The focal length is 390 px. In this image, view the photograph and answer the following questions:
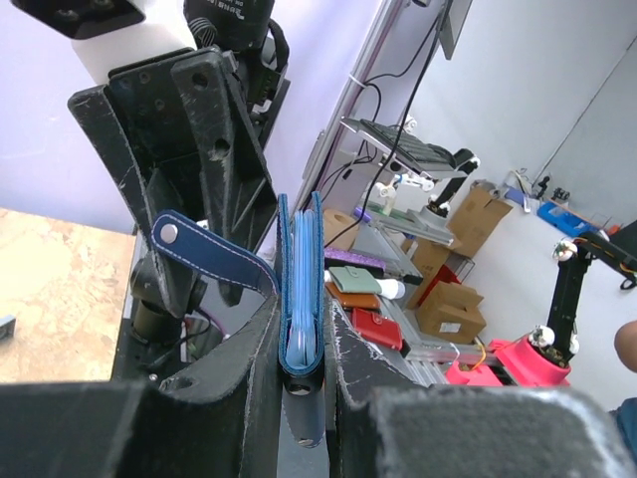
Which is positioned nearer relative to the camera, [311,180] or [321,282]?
[321,282]

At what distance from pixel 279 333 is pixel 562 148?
10.487 feet

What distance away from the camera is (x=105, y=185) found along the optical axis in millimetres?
705

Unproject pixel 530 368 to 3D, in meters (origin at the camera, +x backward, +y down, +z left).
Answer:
(-0.808, 0.266, -0.431)

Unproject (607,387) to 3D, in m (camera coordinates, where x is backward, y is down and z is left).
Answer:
(-1.974, 0.749, -1.456)

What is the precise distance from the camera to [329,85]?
722mm

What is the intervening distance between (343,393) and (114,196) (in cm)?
77.3

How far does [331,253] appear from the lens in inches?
35.91

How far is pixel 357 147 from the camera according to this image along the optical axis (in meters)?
0.828

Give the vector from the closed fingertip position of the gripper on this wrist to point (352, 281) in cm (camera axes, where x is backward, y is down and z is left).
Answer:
(-70.0, 6.1, -6.9)

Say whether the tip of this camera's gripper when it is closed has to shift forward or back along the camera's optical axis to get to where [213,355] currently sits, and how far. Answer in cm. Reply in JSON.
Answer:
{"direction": "back", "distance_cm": 5.8}

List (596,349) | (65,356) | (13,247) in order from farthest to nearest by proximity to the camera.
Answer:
(596,349) > (13,247) > (65,356)

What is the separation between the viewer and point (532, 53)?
2345 millimetres

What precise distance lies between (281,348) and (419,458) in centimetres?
8.6

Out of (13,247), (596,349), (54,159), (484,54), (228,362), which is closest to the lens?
(228,362)

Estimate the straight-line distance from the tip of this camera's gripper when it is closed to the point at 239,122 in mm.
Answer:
112

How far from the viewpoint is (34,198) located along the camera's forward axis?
0.675 m

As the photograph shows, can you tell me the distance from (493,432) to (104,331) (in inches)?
23.48

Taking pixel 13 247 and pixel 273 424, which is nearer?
pixel 273 424

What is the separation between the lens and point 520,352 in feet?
2.739

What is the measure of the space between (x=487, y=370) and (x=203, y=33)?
2.757 ft

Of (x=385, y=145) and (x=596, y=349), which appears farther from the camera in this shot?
(x=596, y=349)

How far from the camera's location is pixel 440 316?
257.5 cm

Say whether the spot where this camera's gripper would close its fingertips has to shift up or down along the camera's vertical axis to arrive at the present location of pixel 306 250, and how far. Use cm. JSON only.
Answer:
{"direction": "up", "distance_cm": 2.1}

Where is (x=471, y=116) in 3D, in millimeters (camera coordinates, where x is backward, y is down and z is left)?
(-2469, -808, -937)

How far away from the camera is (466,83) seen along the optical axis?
2339mm
